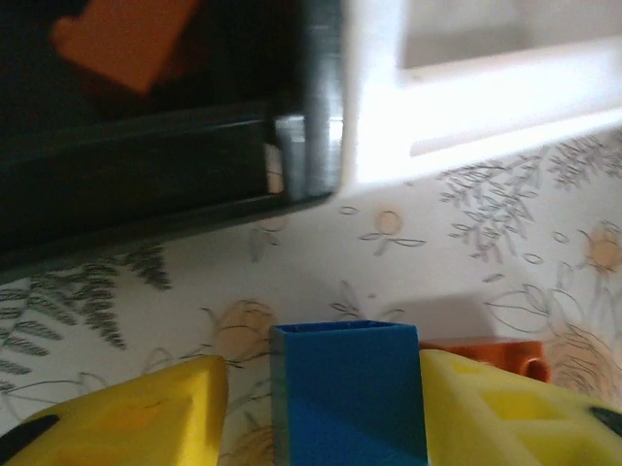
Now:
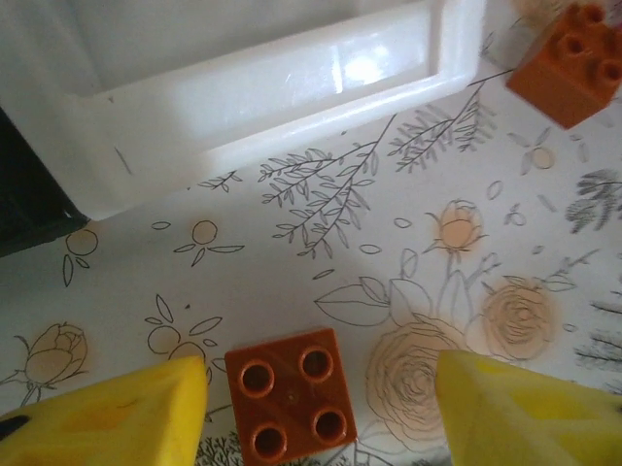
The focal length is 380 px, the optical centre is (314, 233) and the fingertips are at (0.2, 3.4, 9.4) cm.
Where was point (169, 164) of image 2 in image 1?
[433, 151]
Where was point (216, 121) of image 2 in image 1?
[481, 116]
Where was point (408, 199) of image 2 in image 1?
[565, 215]
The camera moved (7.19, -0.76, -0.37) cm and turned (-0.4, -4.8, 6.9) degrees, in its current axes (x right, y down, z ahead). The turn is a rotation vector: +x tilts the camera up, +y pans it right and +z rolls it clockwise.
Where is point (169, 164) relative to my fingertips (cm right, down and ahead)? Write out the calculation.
Same point in image 1: (433, 151)
Lens distortion: small
With the camera's turn undone = (433, 151) rotated by (0.4, 4.8, -6.9) degrees = (458, 130)
Parallax in x = 458 - 169 = 289 px
Pixels from centre = 458 - 314 = 144 px
Depth = (focal length * move right - pixels from centre * move ahead) / parallax = (380 * 7.19 - 144 * (-0.37)) / 289 = (2732.2 - (-53.28)) / 289 = 2785.48 / 289 = 9.6 cm
Right of the camera = (x - centre x) * depth / focal length = (169 - 314) * 9.6 / 380 = -3.7 cm
Down from the camera = (y - centre y) * depth / focal length = (164 - 233) * 9.6 / 380 = -1.7 cm
Offset = (right, down, depth) - fingertips = (-3.7, -1.7, 9.6) - (0.2, 3.4, 9.4) = (-3.9, -5.1, 0.2) cm
If I closed now, would that point be between the fingertips? no
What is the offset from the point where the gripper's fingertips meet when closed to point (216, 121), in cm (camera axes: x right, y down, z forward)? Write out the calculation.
Same point in image 1: (481, 116)
Lens distortion: small
With the camera's turn undone = (481, 116) rotated by (0.4, 4.8, -6.9) degrees = (505, 86)
Parallax in x = 505 - 216 = 289 px
Pixels from centre = 505 - 314 = 191 px
Depth = (focal length * move right - pixels from centre * move ahead) / parallax = (380 * 7.19 - 191 * (-0.37)) / 289 = (2732.2 - (-70.67)) / 289 = 2802.87 / 289 = 9.7 cm
Right of the camera = (x - centre x) * depth / focal length = (216 - 314) * 9.7 / 380 = -2.5 cm
Down from the camera = (y - centre y) * depth / focal length = (121 - 233) * 9.7 / 380 = -2.9 cm
Offset = (right, down, depth) - fingertips = (-2.5, -2.9, 9.7) - (0.2, 3.4, 9.4) = (-2.7, -6.3, 0.3) cm
If I closed now, would that point be between the fingertips? no
